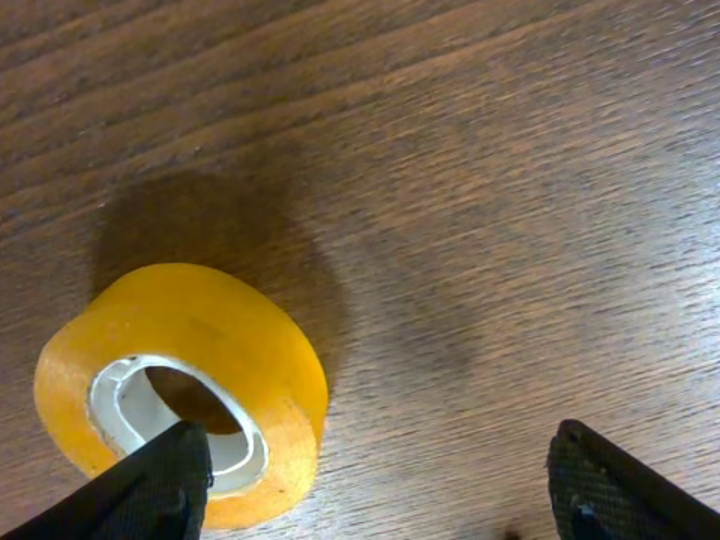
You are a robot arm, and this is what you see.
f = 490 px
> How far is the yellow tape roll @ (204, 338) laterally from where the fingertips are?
Left: 0.031m.
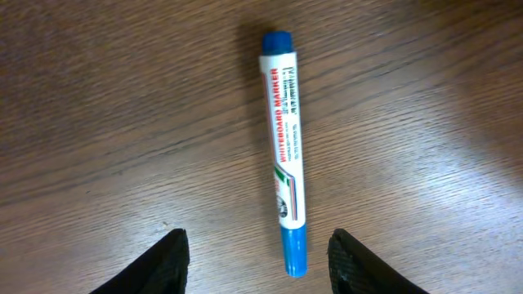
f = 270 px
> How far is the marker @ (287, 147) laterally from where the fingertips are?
Right: 0.013m.
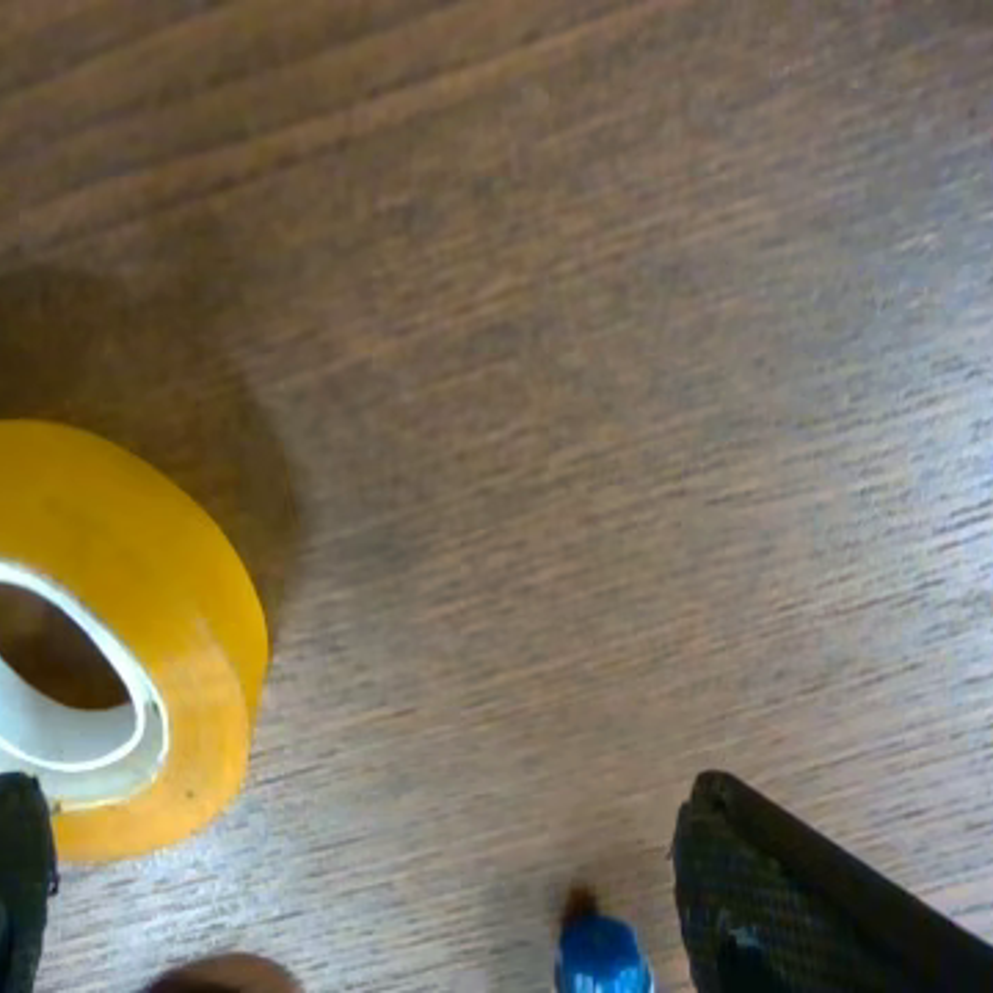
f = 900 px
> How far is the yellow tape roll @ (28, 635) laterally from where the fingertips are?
Left: 0.048m.
